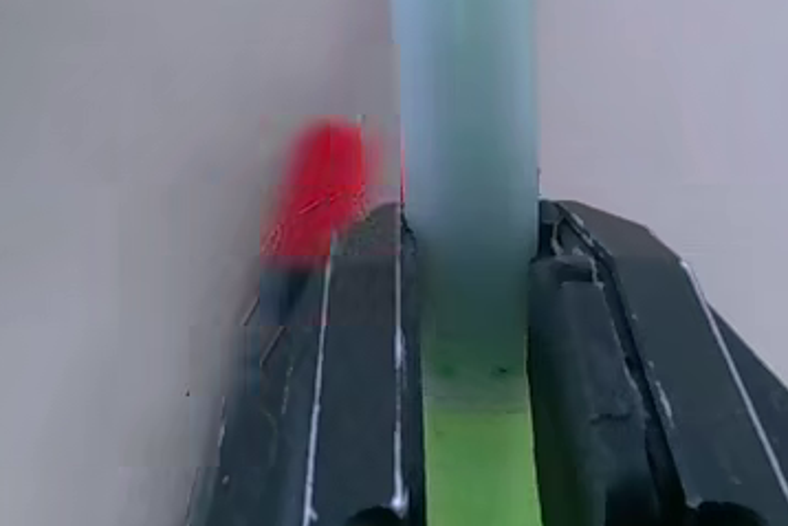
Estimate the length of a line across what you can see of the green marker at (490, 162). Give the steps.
True size ≈ 1.3 cm
Edge pixels: (406, 166), (538, 161)
Size in pixels = sqrt((538 - 406)^2 + (166 - 161)^2) = 132 px
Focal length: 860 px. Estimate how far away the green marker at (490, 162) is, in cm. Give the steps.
Distance from the camera = focal length * true size / size in pixels = 860 * 1.3 / 132 = 8.5 cm
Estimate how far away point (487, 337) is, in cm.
8.5
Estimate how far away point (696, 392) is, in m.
0.062
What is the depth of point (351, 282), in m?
0.073
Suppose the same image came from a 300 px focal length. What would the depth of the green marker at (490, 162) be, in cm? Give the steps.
Distance from the camera = focal length * true size / size in pixels = 300 * 1.3 / 132 = 3.0 cm
